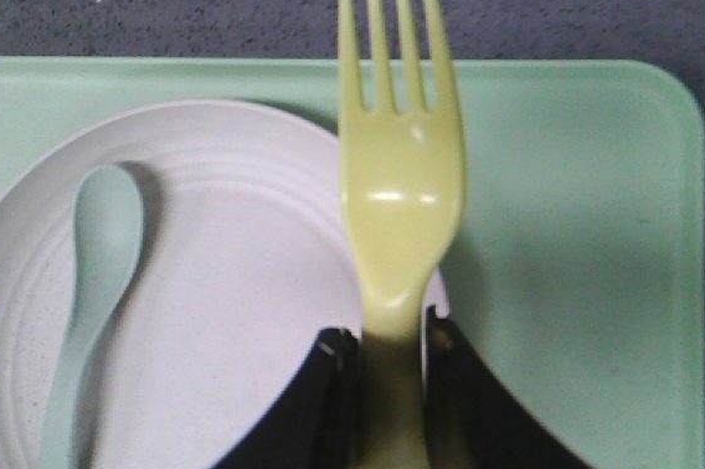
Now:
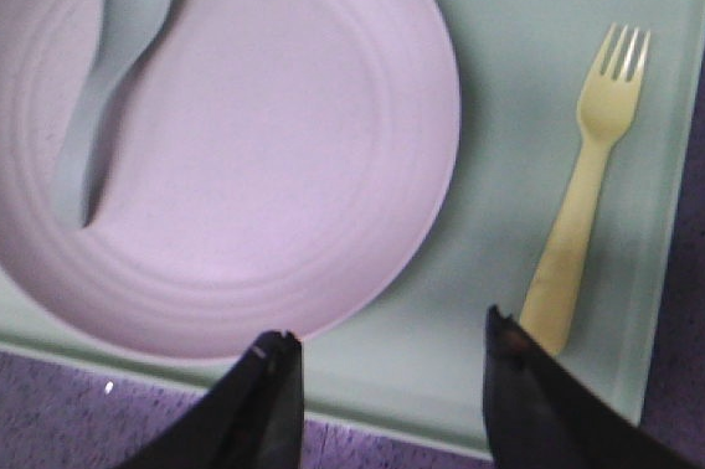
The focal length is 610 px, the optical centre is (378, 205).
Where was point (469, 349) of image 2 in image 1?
out of view
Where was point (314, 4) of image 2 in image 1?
[287, 215]
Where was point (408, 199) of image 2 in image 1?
hidden
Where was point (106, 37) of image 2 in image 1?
[82, 286]
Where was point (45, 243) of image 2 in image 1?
out of view
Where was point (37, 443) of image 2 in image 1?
out of view
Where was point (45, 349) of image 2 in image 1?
out of view
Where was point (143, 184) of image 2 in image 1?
[135, 439]
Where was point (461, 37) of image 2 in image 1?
hidden
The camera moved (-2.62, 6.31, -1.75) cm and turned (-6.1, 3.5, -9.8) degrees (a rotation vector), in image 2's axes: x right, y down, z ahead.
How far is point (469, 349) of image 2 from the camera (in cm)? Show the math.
Same point in image 1: out of view, so can't triangulate
Depth by eye: about 28.0 cm
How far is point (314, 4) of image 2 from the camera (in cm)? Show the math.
Same point in image 1: (287, 215)
Lens distortion: small
With the camera's turn undone = (287, 215) rotated by (6.1, -3.5, 9.8) degrees = (253, 131)
Parallax in y = 131 - 4 = 127 px
Pixels from centre = 131 - 205 = -74 px
Depth = (focal length * move down - pixels from centre * move ahead) / parallax = (610 * 6.31 - (-74) * (-1.75)) / 127 = (3849.1 - 129.5) / 127 = 3719.6 / 127 = 29.3 cm
